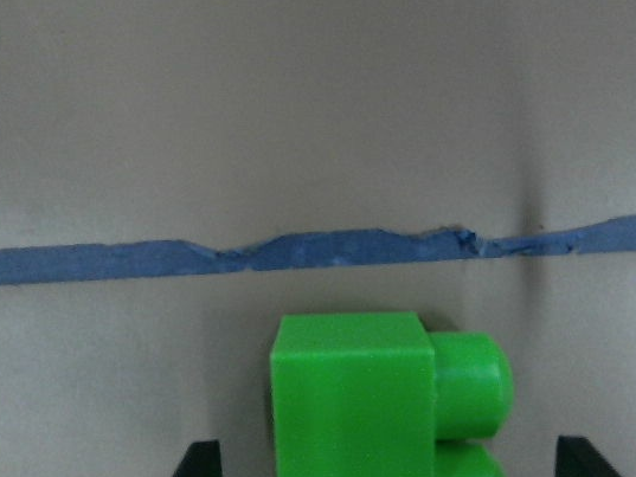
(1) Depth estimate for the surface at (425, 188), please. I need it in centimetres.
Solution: It's about 15.0 centimetres away.
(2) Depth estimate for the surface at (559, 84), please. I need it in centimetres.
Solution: It's about 14.5 centimetres away.
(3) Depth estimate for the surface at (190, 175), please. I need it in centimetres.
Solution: It's about 15.2 centimetres away.
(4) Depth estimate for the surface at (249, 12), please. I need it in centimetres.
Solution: It's about 14.5 centimetres away.
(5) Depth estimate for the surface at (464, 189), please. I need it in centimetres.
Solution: It's about 15.0 centimetres away.
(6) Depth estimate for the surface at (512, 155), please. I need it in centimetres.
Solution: It's about 14.8 centimetres away.
